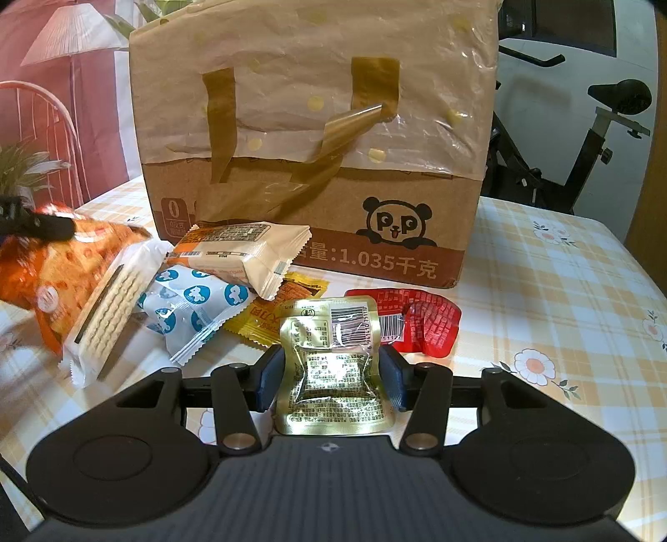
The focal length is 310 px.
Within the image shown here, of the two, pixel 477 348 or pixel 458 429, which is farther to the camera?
pixel 477 348

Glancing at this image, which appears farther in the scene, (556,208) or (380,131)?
(556,208)

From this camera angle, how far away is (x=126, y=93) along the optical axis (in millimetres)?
472

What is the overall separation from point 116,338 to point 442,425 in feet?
0.576

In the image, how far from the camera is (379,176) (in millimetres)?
189

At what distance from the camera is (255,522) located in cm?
3.5

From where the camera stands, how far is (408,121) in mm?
163

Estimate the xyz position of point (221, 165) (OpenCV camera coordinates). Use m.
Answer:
(-0.081, -0.082, 0.212)

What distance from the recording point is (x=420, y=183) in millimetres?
184

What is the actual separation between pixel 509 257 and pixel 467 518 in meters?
0.276

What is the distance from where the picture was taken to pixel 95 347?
136 mm

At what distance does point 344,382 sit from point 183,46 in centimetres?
24.9

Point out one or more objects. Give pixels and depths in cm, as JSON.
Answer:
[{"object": "yellow packet", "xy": [267, 321], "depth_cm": 18.5}, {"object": "blue-dotted packet", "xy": [192, 308], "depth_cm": 16.8}, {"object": "cream packet", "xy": [246, 246], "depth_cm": 18.0}, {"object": "cracker sleeve", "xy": [109, 316], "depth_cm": 14.7}, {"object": "taped box", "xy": [308, 138], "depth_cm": 18.4}, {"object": "red pouch", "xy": [425, 325], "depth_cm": 17.1}]

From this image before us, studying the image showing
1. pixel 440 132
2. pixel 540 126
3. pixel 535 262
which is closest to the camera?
pixel 440 132

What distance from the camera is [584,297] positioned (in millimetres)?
202

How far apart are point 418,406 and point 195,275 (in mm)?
166

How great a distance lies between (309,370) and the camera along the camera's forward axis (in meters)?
0.123

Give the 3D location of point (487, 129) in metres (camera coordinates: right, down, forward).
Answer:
(0.093, -0.087, 0.152)
